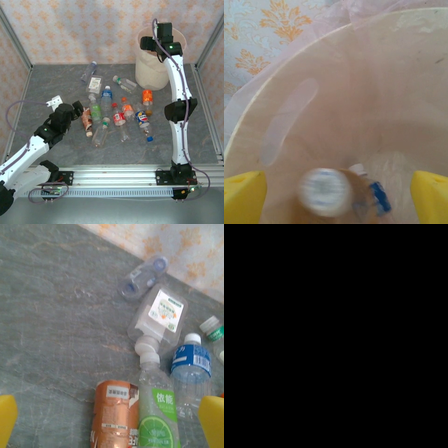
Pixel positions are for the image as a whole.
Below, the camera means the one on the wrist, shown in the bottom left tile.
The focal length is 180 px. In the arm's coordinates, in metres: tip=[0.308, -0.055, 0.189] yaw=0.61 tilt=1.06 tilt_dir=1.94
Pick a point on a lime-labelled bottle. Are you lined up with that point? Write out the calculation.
Lime-labelled bottle: at (158, 410)
Spot straight below the gripper: (54, 432)
Error right in the picture ≈ 0.121 m
Error up in the picture ≈ 0.025 m
Picture right, in the arm's axes = (cos(yaw), sin(yaw)) = (cos(0.61), sin(0.61)) = (0.820, 0.573)
Picture up, in the arm's axes = (-sin(yaw), cos(yaw)) = (-0.573, 0.820)
Move = error right × picture right + error up × picture up = 0.121 × (0.820, 0.573) + 0.025 × (-0.573, 0.820) = (0.085, 0.090) m
Goal = tip + move = (0.308, -0.055) + (0.085, 0.090) = (0.393, 0.035) m
Distance to move = √(0.085² + 0.090²) = 0.124 m
Lined up (within 0.02 m)? 0.124 ≥ 0.02, so no
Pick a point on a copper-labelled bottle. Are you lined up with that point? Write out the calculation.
Copper-labelled bottle: at (116, 415)
Spot straight below the gripper: (54, 432)
Error right in the picture ≈ 0.059 m
Error up in the picture ≈ 0.016 m
Picture right, in the arm's axes = (cos(yaw), sin(yaw)) = (cos(0.61), sin(0.61)) = (0.820, 0.573)
Picture up, in the arm's axes = (-sin(yaw), cos(yaw)) = (-0.573, 0.820)
Move = error right × picture right + error up × picture up = 0.059 × (0.820, 0.573) + 0.016 × (-0.573, 0.820) = (0.039, 0.047) m
Goal = tip + move = (0.308, -0.055) + (0.039, 0.047) = (0.347, -0.008) m
Distance to move = √(0.039² + 0.047²) = 0.061 m
Lined up (within 0.02 m)? 0.061 ≥ 0.02, so no
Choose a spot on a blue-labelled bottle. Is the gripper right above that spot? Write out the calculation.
Blue-labelled bottle: at (191, 368)
Spot straight below the gripper: (54, 432)
Error right in the picture ≈ 0.196 m
Error up in the picture ≈ 0.094 m
Picture right, in the arm's axes = (cos(yaw), sin(yaw)) = (cos(0.61), sin(0.61)) = (0.820, 0.573)
Picture up, in the arm's axes = (-sin(yaw), cos(yaw)) = (-0.573, 0.820)
Move = error right × picture right + error up × picture up = 0.196 × (0.820, 0.573) + 0.094 × (-0.573, 0.820) = (0.107, 0.189) m
Goal = tip + move = (0.308, -0.055) + (0.107, 0.189) = (0.415, 0.134) m
Distance to move = √(0.107² + 0.189²) = 0.217 m
Lined up (within 0.02 m)? 0.217 ≥ 0.02, so no
